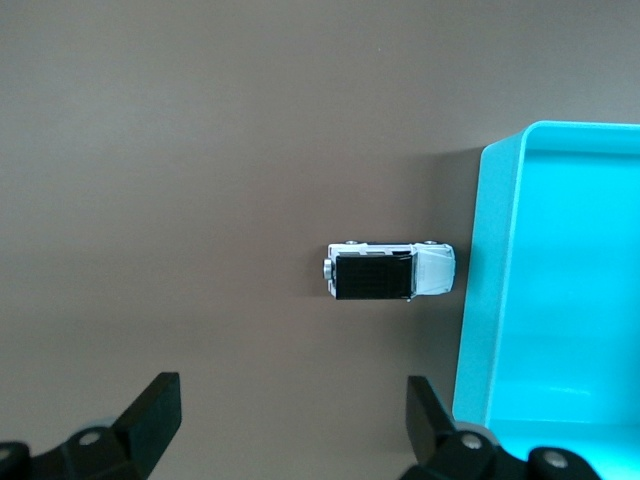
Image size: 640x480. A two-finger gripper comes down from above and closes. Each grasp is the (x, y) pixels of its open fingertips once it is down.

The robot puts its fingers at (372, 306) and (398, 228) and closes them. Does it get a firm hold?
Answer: Yes

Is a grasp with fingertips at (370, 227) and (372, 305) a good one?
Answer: Yes

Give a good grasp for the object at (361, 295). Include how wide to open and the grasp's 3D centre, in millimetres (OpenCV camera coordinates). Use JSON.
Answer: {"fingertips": [[387, 301], [389, 234]], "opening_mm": 68, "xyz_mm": [66, 27, 388]}

